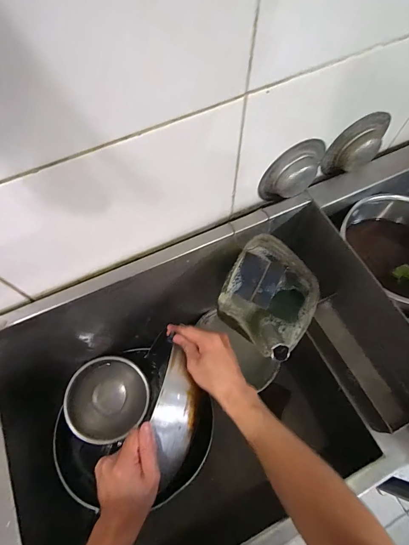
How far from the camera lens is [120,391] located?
2.032 feet

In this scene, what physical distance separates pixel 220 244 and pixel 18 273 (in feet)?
0.88

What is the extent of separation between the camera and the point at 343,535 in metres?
0.30

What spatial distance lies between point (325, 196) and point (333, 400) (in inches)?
15.84

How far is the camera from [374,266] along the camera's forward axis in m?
0.56

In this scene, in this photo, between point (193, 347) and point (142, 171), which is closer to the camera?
point (142, 171)

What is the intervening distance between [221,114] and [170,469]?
0.43 metres

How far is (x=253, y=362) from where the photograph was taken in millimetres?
629

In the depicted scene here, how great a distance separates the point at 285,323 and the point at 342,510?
0.22m

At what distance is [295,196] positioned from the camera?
0.46 meters

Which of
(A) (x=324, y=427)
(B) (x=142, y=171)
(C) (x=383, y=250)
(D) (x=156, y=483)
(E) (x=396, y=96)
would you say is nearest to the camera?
(B) (x=142, y=171)

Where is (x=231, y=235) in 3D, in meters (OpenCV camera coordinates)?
(0.039, -0.053, 0.441)

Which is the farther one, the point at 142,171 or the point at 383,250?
the point at 383,250

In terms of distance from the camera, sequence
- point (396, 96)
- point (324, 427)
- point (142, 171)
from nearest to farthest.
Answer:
point (142, 171) → point (396, 96) → point (324, 427)

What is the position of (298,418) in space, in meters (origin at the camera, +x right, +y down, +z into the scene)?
(0.201, 0.313, 0.656)

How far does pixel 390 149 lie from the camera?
20.42 inches

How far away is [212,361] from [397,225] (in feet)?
1.26

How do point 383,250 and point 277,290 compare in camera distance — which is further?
point 383,250

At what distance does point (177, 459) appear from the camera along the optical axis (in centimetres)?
40.2

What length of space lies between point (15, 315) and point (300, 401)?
22.48 inches

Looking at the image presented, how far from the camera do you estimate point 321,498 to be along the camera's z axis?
0.33m

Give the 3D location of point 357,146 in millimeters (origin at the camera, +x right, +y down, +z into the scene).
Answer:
(221, -181, 442)

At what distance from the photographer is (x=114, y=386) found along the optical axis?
24.75 inches
